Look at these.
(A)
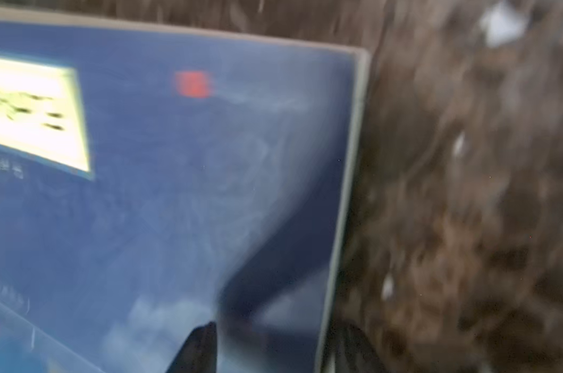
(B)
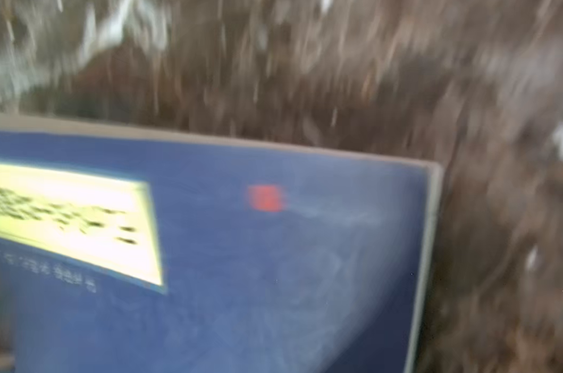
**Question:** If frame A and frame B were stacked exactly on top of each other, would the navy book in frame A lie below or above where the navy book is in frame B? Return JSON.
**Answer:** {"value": "above"}

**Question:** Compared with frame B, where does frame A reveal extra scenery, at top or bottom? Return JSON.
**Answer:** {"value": "bottom"}

